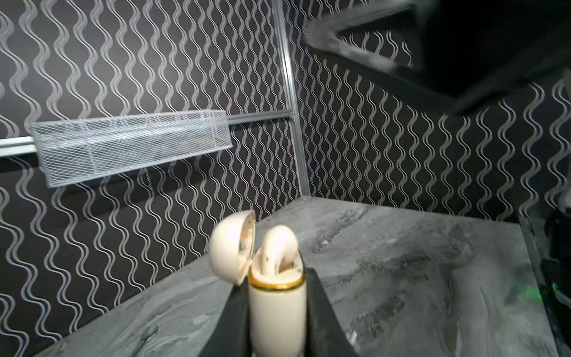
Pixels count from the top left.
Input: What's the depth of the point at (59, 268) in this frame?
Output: 18.0in
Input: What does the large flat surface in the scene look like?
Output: It is grey with a veined, marble-like pattern.
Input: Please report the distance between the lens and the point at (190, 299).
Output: 18.5in
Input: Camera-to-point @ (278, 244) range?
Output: 3.2in
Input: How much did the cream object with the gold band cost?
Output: The photo can't show what it cost.
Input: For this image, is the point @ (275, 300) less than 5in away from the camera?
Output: yes
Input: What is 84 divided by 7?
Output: 12
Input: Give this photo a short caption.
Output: Cream object with gold band, held upright
